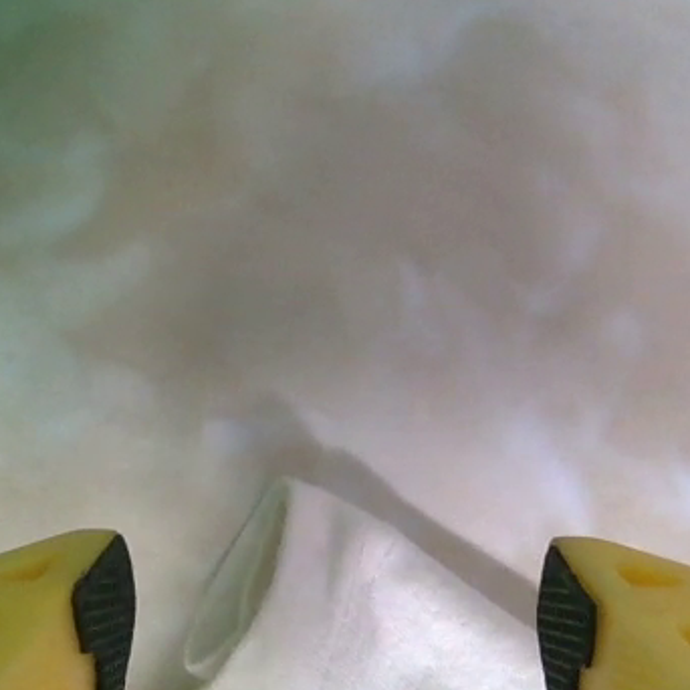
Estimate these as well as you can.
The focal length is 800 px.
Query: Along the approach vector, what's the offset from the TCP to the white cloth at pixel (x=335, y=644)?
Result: To be level with the white cloth at pixel (x=335, y=644), the gripper must still advance 17 mm.
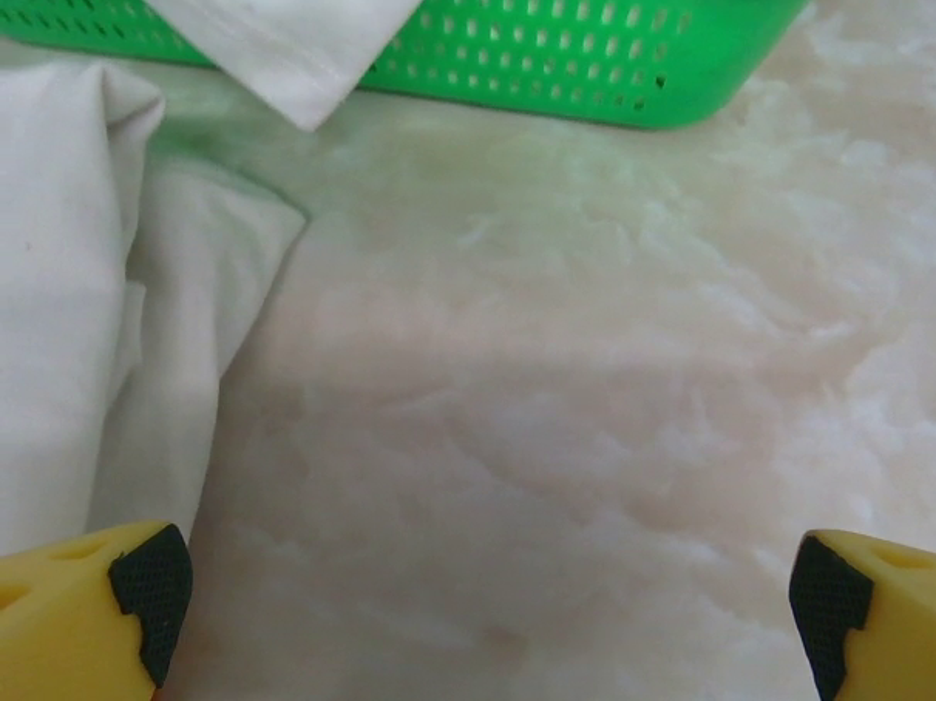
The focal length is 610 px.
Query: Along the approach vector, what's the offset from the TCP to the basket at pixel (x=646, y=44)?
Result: To be level with the basket at pixel (x=646, y=44), the gripper must still advance 134 mm.
